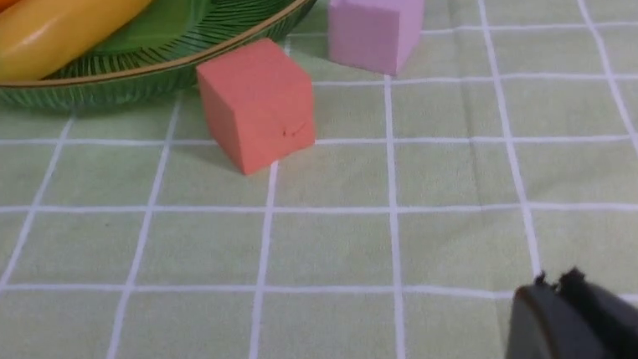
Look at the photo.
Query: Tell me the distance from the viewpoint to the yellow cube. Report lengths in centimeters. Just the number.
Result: not in this picture
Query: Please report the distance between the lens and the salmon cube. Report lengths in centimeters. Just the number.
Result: 28.9
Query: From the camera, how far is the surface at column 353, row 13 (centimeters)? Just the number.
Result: 33.7
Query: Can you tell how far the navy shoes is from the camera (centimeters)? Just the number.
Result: not in this picture
